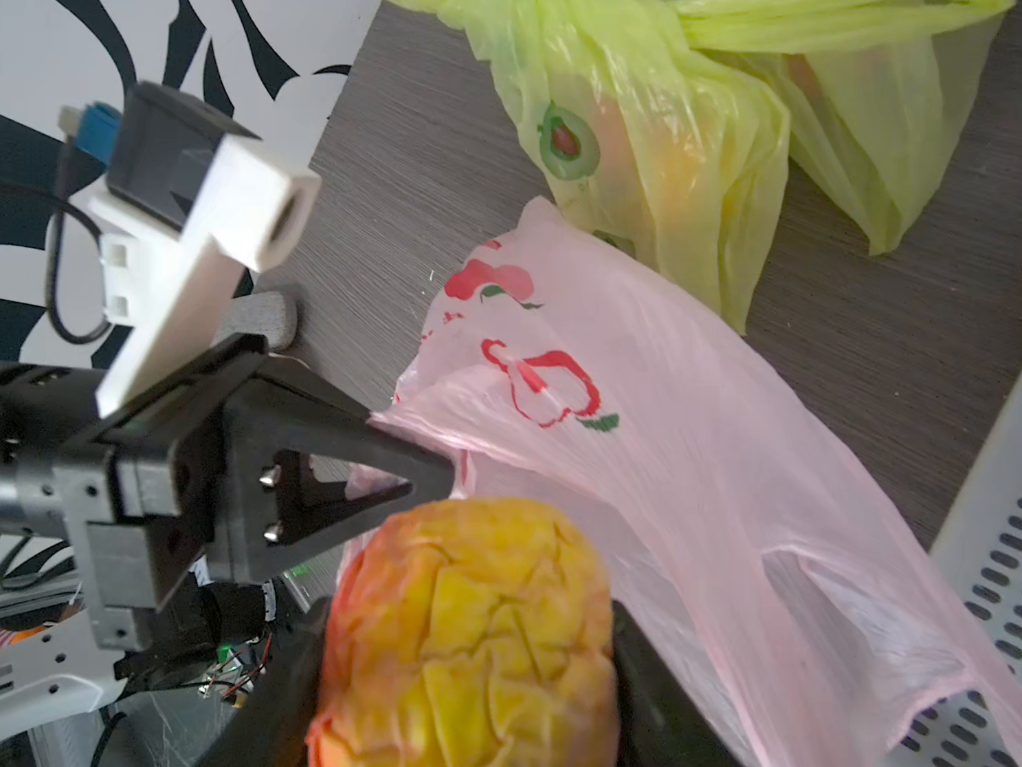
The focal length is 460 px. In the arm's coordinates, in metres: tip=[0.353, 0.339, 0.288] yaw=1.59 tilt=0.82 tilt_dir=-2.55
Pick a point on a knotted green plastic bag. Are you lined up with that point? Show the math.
Knotted green plastic bag: pixel (651, 84)
Where the gripper would land if lowered vertically: (486, 623)
Gap right in the picture ≈ 0.026 m
Gap up in the picture ≈ 0.186 m
Picture right, in the arm's axes = (cos(yaw), sin(yaw)) = (cos(1.59), sin(1.59)) = (-0.019, 1.000)
Picture up, in the arm's axes = (-sin(yaw), cos(yaw)) = (-1.000, -0.019)
Move = gap right · picture right + gap up · picture up = 0.026 · (-0.019, 1.000) + 0.186 · (-1.000, -0.019) = (-0.186, 0.022) m
Target = tip + move = (0.353, 0.339) + (-0.186, 0.022) = (0.167, 0.361) m
Length of the move = √((-0.186)² + 0.022²) = 0.187 m
Lined up (within 0.02 m)? 0.187 ≥ 0.02, so no
